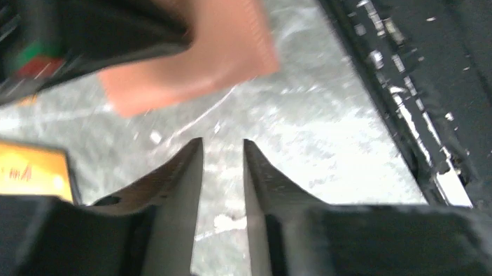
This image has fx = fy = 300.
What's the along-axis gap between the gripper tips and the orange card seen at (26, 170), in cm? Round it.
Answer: 3 centimeters
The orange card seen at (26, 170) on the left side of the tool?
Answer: yes
